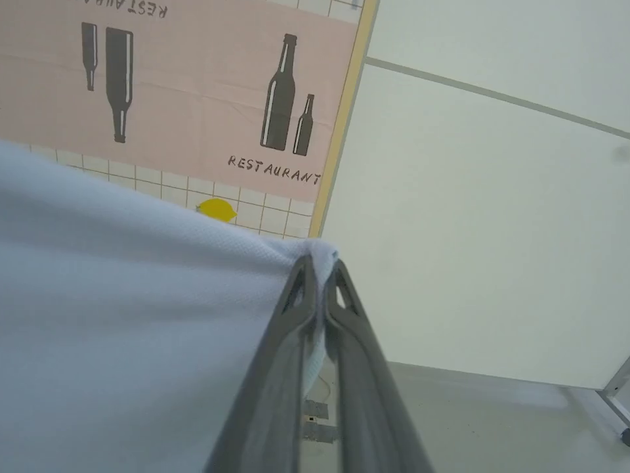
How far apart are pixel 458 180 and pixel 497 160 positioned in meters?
0.101

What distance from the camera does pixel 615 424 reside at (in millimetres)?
1134

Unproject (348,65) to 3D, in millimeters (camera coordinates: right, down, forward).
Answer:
(57, -293, 554)

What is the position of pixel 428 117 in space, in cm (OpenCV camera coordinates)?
(26.3, -27.4, 75.3)

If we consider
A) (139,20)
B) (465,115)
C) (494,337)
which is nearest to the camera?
(139,20)

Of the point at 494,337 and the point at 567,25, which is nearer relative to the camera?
the point at 567,25

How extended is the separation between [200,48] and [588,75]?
832 millimetres

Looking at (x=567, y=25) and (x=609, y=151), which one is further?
(x=609, y=151)

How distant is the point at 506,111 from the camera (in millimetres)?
749

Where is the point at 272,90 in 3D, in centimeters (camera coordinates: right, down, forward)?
(-7.3, -25.4, 56.3)

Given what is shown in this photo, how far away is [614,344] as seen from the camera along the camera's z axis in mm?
1044

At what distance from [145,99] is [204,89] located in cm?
10.7

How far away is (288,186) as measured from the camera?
2.064 ft

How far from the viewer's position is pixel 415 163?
31.33 inches

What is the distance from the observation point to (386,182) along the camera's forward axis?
0.814 m

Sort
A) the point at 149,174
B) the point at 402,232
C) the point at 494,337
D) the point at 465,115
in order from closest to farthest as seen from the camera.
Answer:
1. the point at 149,174
2. the point at 465,115
3. the point at 402,232
4. the point at 494,337

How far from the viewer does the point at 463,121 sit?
758 millimetres

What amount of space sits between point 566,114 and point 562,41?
0.160m

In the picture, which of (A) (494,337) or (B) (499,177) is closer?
(B) (499,177)

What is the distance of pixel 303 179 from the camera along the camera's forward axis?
2.050 ft

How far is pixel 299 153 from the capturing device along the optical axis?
0.606 m

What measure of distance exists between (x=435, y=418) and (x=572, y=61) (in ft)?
3.392

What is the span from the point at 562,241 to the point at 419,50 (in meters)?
0.642
